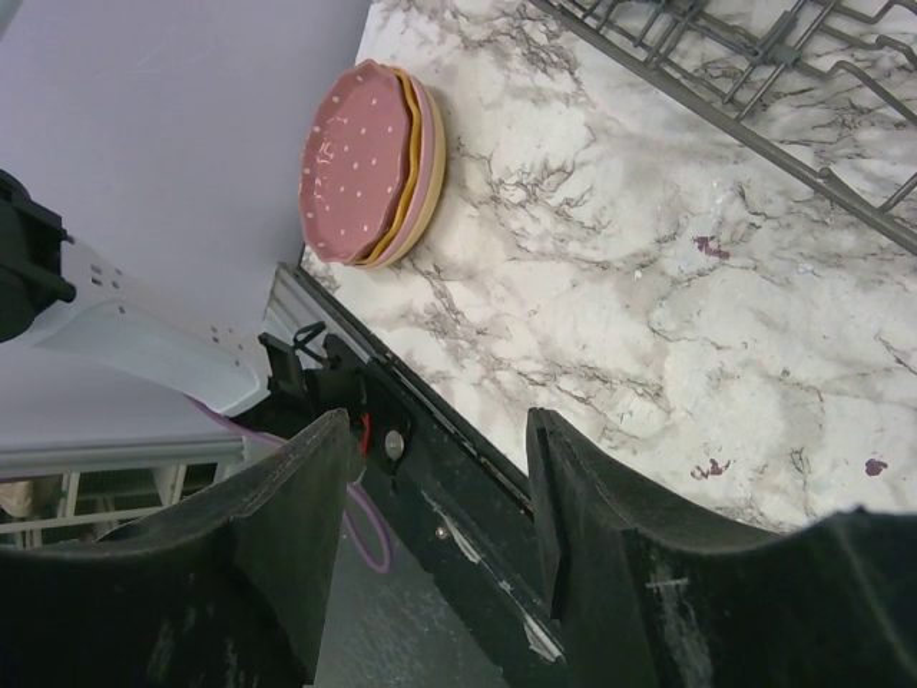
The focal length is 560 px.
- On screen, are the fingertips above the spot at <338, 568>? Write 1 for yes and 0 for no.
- 1
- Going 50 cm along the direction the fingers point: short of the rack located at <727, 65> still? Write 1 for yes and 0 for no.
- 0
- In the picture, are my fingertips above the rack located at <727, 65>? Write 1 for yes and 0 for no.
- 0
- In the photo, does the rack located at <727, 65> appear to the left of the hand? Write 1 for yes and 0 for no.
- 0
